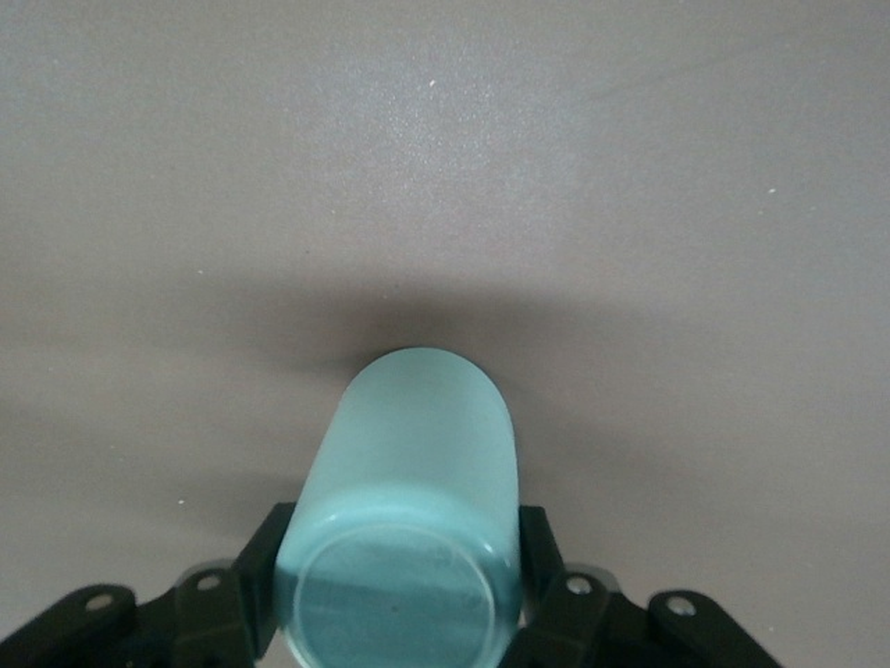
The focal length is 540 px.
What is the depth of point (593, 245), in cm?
18.4
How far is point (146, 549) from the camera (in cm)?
20.7
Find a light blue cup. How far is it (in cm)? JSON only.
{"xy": [397, 567], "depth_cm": 11.5}
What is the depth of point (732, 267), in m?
0.185
